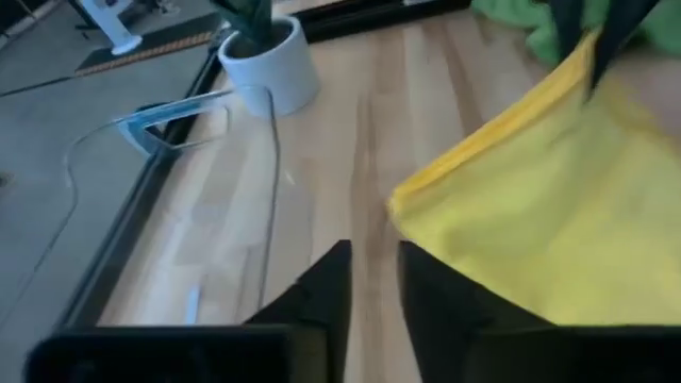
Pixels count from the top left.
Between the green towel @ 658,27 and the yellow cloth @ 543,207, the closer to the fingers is the yellow cloth.
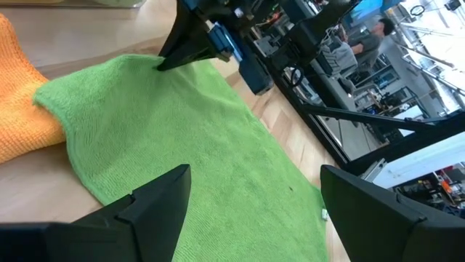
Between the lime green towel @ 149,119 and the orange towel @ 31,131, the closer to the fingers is the orange towel.
